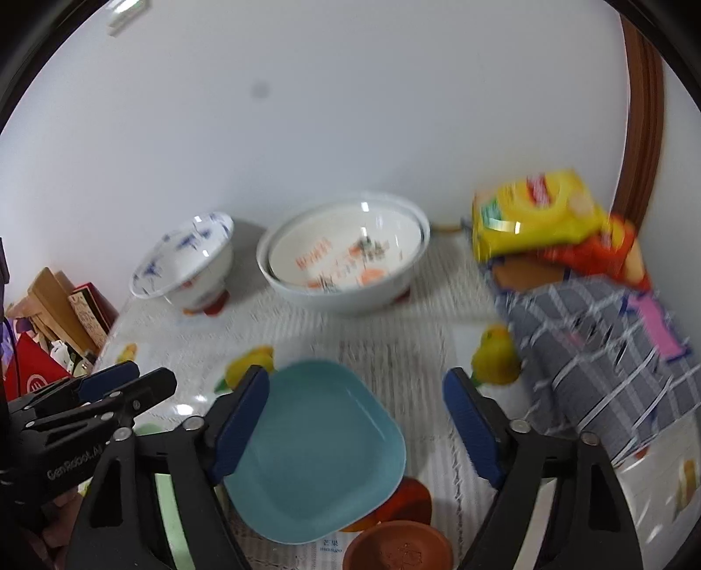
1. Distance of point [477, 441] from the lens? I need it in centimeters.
7.6 centimetres
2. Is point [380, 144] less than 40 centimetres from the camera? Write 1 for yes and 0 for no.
1
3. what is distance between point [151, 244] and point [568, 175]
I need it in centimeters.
70.0 centimetres
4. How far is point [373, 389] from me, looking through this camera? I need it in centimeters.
23.4 centimetres
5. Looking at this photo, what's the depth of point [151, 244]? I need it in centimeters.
41.5 centimetres
